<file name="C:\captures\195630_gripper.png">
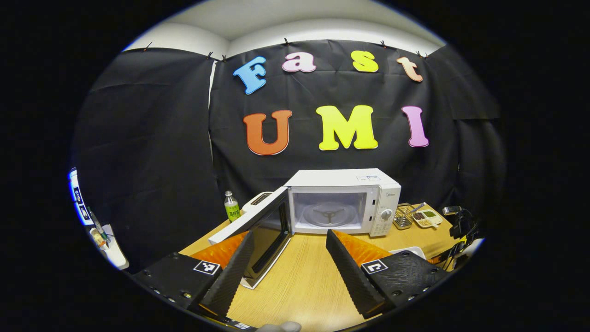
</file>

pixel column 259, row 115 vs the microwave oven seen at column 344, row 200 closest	microwave oven seen at column 344, row 200
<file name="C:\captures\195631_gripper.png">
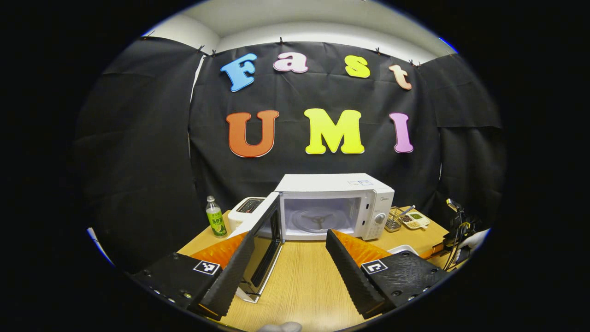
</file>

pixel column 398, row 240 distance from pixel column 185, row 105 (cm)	127.7
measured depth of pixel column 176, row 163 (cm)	60.0
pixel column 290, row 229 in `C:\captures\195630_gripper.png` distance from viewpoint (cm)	51.4
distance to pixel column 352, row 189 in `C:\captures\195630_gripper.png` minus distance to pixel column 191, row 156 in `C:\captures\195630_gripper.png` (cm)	-26.5
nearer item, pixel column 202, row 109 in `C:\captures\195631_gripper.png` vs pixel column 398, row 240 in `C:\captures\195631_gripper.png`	pixel column 398, row 240 in `C:\captures\195631_gripper.png`
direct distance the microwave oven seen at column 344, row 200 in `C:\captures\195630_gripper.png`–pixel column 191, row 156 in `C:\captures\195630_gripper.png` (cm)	86.1
